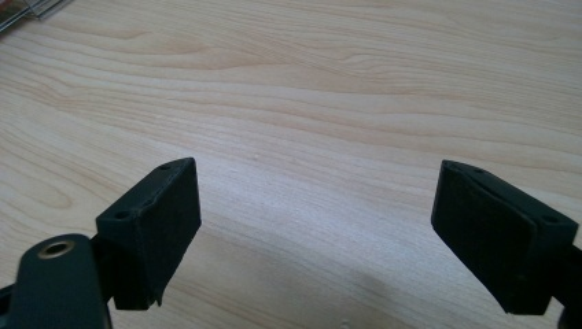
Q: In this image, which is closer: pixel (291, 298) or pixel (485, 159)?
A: Pixel (291, 298)
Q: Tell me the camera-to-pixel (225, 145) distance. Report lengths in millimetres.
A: About 163 millimeters
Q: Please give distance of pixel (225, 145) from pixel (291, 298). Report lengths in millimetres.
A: About 85 millimeters
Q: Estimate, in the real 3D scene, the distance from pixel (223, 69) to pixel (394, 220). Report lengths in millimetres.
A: About 141 millimeters
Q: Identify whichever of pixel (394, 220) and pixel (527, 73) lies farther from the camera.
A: Pixel (527, 73)
